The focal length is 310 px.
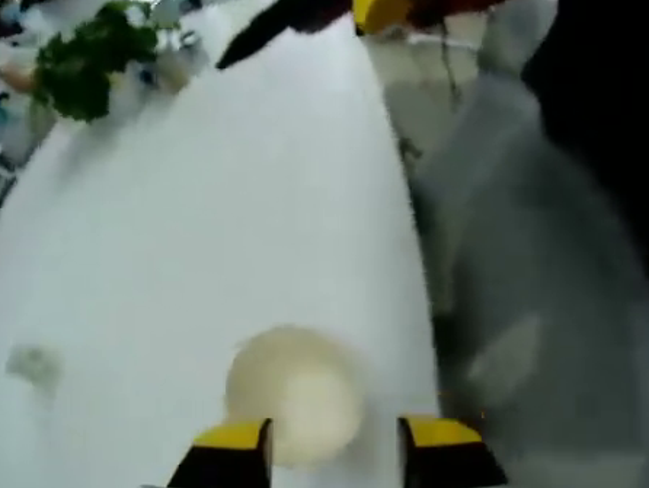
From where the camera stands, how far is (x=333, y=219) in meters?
0.322

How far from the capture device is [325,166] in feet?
1.207

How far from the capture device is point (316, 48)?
1.946ft

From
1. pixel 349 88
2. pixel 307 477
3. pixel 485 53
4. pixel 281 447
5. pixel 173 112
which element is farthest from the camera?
pixel 485 53

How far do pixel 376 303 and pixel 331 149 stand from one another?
0.697 ft

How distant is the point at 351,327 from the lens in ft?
0.845

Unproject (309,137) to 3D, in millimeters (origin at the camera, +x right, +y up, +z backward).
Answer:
(-21, 145, -404)

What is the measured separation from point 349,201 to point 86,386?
1.232 feet

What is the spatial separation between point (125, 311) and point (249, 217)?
18.3cm

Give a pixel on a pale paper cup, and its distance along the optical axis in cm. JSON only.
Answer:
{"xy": [296, 392], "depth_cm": 13.7}

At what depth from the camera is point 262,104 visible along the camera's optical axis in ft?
1.570

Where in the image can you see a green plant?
(95, 57)

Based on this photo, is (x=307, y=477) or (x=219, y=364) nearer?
(x=307, y=477)

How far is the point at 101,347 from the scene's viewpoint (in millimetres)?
279

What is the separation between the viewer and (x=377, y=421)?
8.31 inches

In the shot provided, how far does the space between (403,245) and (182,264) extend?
23.7 cm

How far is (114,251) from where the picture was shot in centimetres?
35.6

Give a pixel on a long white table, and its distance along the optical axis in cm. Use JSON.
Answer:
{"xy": [194, 220], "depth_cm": 35.4}

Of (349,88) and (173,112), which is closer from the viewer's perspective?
(349,88)

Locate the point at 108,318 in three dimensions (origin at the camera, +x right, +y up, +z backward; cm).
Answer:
(-26.1, -7.9, -29.9)
